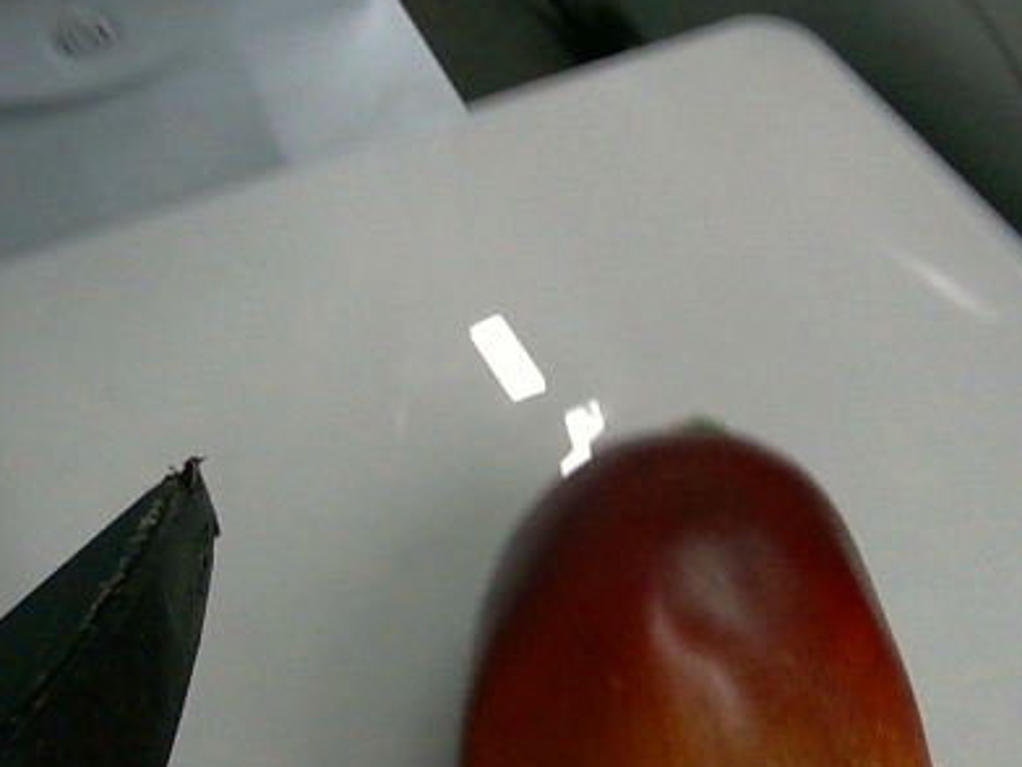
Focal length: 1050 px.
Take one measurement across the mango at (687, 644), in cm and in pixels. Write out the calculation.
Real span ≈ 5.6 cm
Edge pixels: (483, 644), (895, 644)
Span in the image = 895 - 483 = 412 px
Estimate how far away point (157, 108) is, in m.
0.29
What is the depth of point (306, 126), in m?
0.30
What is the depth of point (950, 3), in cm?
27.6
